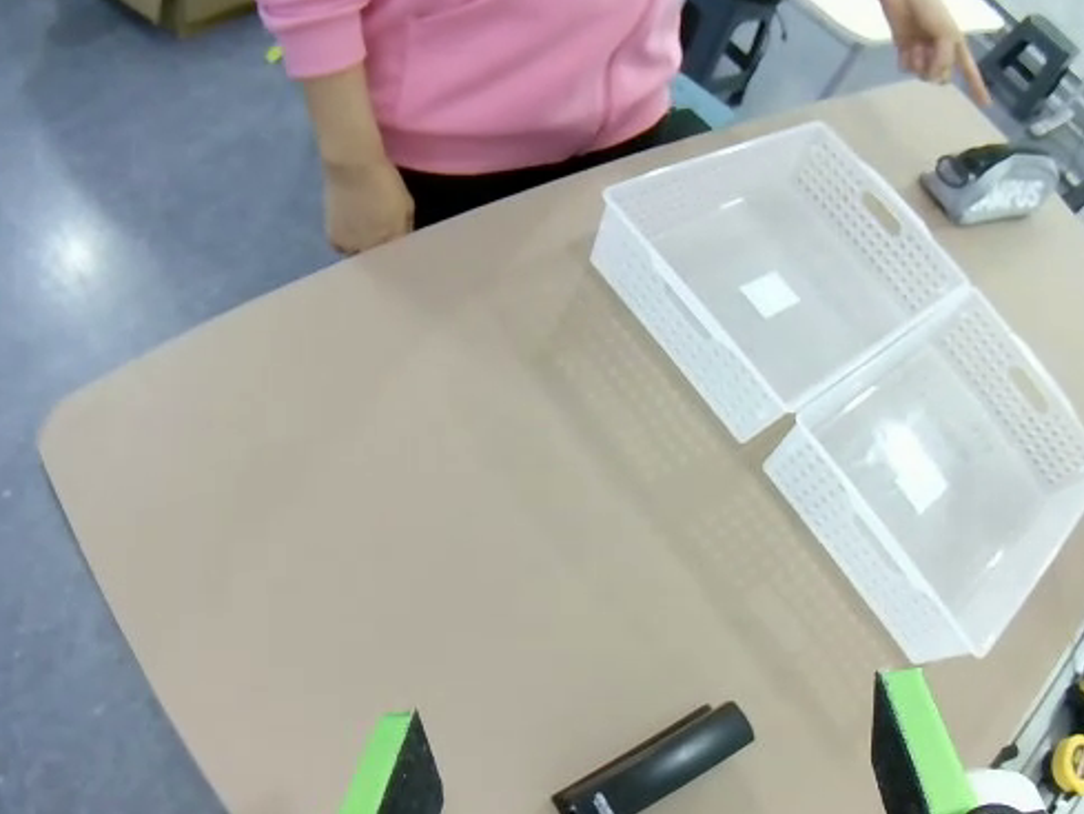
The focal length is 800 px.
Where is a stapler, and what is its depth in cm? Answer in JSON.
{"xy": [652, 768], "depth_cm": 43.6}
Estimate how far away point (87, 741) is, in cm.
111.0
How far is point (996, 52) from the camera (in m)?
2.932
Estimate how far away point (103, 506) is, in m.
0.436
